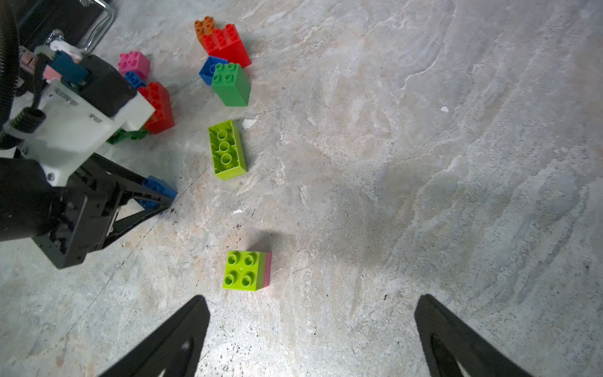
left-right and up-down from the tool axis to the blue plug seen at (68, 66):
Left 7 in / up 4 in
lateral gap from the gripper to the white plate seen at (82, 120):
Left 7 in
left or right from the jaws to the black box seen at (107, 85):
Left
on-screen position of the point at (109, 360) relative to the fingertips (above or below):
Below
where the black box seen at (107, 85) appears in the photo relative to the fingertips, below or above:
Above
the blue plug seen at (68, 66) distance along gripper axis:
4 in
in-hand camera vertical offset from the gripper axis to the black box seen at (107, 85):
Up 3 in
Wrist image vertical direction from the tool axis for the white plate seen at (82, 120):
Up
